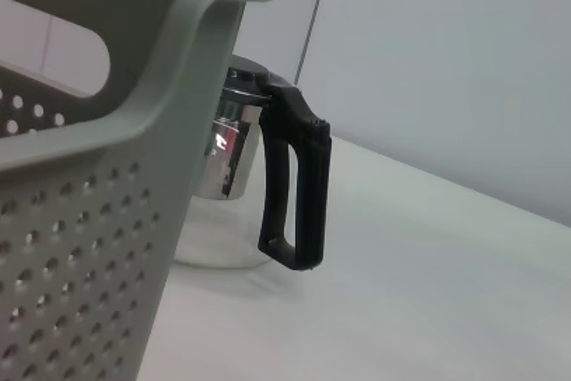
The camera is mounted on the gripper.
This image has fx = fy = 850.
Query: What would the black handle at [290, 122] measure tip to tip?
Result: approximately 10.8 cm
